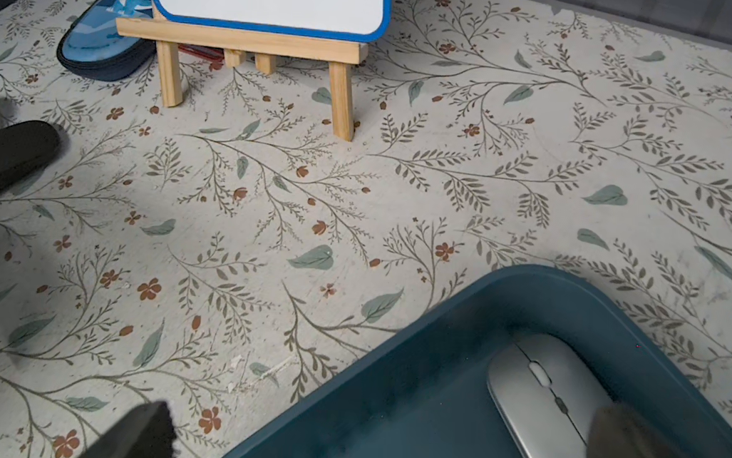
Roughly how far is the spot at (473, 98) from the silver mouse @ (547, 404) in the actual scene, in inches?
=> about 10.0 inches
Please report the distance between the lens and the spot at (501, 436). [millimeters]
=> about 285 millimeters
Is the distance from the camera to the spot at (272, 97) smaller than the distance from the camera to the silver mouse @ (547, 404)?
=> no
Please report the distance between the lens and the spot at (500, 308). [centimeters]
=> about 28.9 centimeters
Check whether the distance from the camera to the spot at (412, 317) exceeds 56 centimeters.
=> no
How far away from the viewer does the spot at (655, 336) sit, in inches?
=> about 12.0 inches
